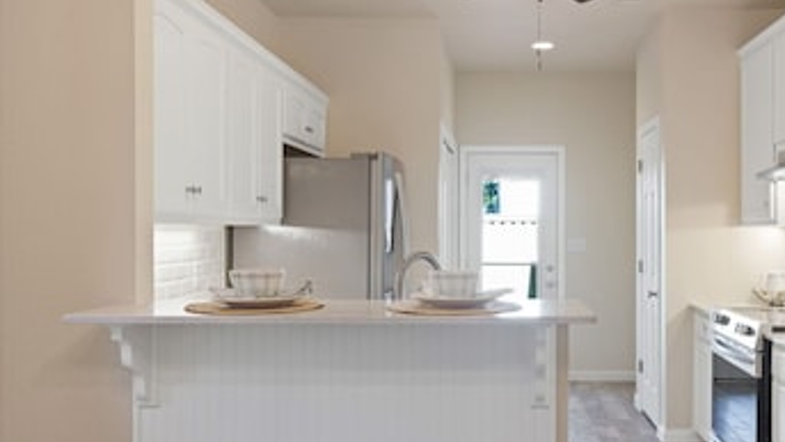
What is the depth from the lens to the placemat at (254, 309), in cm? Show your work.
Edges: (183, 308), (323, 306)
Actual size parallel to the image plane ≈ 38.0 cm
Size in the image = √((323 − 183)² + (308 − 306)²) = 140 px
Focal length ≈ 820 px
Depth = focal length × actual size ÷ size in the image = 820 × 38.0 ÷ 140 = 222.6 cm
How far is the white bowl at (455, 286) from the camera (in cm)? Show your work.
Edges: (423, 284), (481, 284)
Actual size parallel to the image plane ≈ 16.0 cm
Size in the image = 481 − 423 = 58 px
Depth = focal length × actual size ÷ size in the image = 820 × 16.0 ÷ 58 = 226.2 cm
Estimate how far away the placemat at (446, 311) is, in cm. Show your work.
Edges: (387, 308), (521, 309)
Actual size parallel to the image plane ≈ 36.6 cm
Size in the image = √((521 − 387)² + (309 − 308)²) = 134 px
Depth = focal length × actual size ÷ size in the image = 820 × 36.6 ÷ 134 = 224.0 cm
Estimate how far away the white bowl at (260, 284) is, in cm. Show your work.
Edges: (228, 282), (284, 282)
Actual size parallel to the image plane ≈ 15.4 cm
Size in the image = 284 − 228 = 56 px
Depth = focal length × actual size ÷ size in the image = 820 × 15.4 ÷ 56 = 225.5 cm
